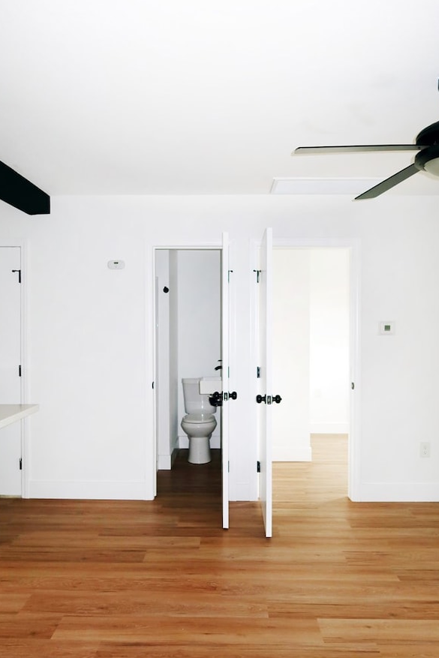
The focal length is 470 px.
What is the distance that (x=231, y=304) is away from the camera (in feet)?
13.0

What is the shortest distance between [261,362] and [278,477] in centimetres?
148

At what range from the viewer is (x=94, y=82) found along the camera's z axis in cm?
213

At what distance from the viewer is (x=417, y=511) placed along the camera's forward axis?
12.3 feet

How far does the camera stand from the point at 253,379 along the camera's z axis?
13.0ft

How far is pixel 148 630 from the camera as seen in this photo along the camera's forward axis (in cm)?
225

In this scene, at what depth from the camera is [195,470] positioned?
4873 millimetres

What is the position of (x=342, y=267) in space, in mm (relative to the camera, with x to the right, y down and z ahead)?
(1647, -823, 6354)

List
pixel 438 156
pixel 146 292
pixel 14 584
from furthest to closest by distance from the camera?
pixel 146 292 > pixel 14 584 > pixel 438 156

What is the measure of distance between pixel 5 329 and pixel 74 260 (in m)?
0.83

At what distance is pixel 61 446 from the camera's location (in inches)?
157

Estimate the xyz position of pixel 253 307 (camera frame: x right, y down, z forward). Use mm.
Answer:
(282, -181, 3956)

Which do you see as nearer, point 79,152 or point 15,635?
point 15,635

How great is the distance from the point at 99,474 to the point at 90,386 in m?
0.75

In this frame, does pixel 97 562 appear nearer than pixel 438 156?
No

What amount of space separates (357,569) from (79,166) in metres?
3.15

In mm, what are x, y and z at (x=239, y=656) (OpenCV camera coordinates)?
(86, 1444, 2073)

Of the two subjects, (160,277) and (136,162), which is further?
(160,277)

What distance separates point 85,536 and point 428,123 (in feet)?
11.0

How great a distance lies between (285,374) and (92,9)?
400 centimetres

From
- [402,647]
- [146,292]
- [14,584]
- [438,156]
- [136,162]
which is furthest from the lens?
[146,292]

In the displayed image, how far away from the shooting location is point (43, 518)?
359cm

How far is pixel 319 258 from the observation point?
637 cm
